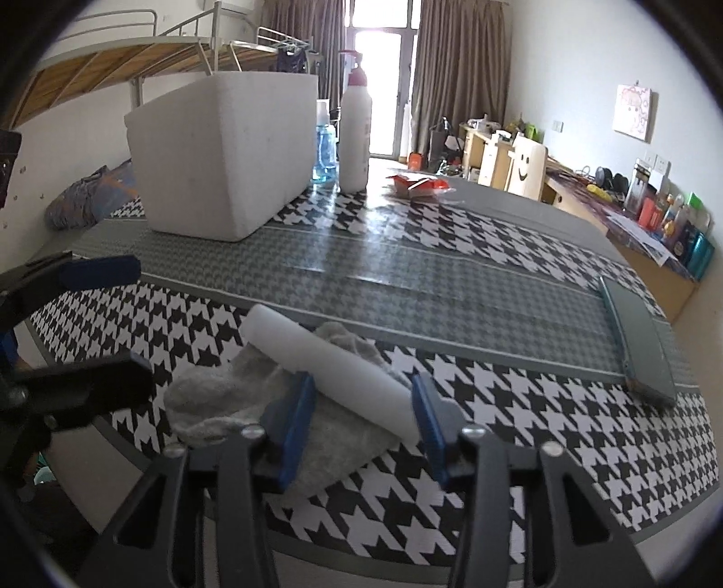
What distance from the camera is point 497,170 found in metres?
1.406

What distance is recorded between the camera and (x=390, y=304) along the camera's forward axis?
0.612 feet

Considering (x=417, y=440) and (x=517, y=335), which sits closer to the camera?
(x=417, y=440)

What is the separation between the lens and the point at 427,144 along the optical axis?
2.948 m

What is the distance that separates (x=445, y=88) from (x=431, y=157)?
1.025 metres

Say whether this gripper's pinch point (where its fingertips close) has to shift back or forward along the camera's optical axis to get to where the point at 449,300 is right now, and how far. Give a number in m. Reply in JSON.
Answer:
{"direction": "forward", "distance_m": 0.064}

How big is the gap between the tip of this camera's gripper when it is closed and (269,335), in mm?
52

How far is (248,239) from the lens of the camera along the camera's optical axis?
9.68 inches

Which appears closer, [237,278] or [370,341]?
[370,341]

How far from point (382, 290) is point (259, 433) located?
0.142 meters

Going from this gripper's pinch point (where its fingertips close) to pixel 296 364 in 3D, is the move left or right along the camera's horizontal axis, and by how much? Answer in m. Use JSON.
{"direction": "left", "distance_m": 0.031}

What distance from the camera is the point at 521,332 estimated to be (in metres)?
0.171

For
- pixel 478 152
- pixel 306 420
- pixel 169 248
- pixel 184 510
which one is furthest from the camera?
pixel 478 152

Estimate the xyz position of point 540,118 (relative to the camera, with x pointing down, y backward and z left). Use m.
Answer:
(-1.633, -1.585, -1.543)

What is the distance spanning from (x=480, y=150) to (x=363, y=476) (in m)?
2.632

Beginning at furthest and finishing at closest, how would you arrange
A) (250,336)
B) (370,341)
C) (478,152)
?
1. (478,152)
2. (370,341)
3. (250,336)

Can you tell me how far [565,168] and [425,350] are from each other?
1879 millimetres

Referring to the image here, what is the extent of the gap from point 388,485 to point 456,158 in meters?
3.141

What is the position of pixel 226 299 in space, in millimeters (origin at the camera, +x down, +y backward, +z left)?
(-7, -183, 97)

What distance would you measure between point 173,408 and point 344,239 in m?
0.197

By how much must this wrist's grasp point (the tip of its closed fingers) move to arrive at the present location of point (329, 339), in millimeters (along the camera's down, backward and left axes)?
(-21, -3, 17)

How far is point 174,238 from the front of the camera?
252 millimetres

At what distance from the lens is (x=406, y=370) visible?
0.485 feet

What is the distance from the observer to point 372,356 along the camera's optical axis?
5.70 inches

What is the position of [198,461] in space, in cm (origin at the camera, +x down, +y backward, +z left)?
(4.4, -6.0, 4.7)

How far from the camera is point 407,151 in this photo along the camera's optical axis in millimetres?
3176
